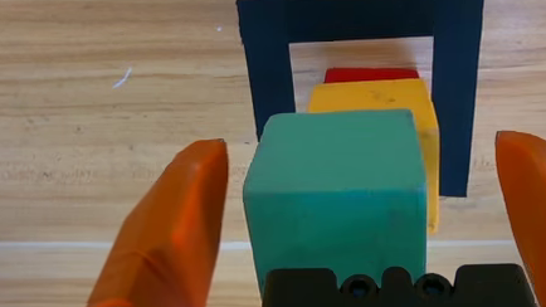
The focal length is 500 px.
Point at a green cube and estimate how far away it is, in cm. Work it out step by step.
Pixel: (335, 195)
Edges: (244, 209), (425, 185)
Size in the image = sqrt((425 - 244)^2 + (209 - 185)^2) = 183 px
Physical size ≈ 4.1 cm
Depth = focal length * physical size / size in the image = 500 * 4.1 / 183 = 11.2 cm
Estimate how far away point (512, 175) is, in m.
0.134
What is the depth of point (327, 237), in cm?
11.4
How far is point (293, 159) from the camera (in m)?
0.121
